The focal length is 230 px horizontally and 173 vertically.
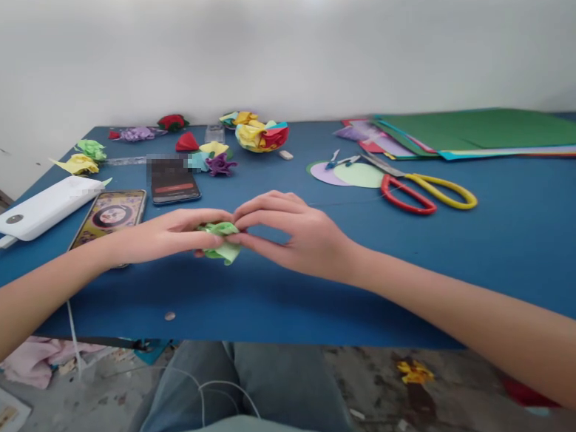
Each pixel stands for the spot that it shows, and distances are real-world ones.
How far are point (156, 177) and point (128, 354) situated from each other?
963 mm

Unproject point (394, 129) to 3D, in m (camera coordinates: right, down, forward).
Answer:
(0.221, -0.254, 0.604)

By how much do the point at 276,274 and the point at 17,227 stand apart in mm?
325

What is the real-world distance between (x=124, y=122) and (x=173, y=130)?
0.177m

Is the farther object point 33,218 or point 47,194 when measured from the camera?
point 47,194

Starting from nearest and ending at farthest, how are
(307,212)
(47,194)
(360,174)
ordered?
(307,212) < (47,194) < (360,174)

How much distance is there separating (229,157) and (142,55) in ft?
1.527

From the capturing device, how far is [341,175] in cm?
44.2

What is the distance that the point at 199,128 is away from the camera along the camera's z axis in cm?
55.3

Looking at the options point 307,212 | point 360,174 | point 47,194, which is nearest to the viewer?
point 307,212

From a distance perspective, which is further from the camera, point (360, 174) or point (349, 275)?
point (360, 174)

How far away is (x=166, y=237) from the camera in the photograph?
6.39 inches

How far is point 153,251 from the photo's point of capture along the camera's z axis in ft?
0.527

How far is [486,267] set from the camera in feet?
1.084

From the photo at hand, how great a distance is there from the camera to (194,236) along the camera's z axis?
6.77 inches

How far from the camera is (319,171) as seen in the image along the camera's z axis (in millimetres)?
444

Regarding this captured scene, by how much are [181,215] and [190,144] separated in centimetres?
32.4

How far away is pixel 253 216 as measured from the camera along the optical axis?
206mm

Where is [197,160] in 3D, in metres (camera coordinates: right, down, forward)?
(-0.153, -0.129, 0.377)

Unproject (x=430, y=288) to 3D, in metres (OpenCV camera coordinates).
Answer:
(0.102, 0.073, 0.230)

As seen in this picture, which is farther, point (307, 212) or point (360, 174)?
point (360, 174)

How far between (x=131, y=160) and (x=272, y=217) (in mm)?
380

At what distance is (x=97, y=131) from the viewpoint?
46.4 cm
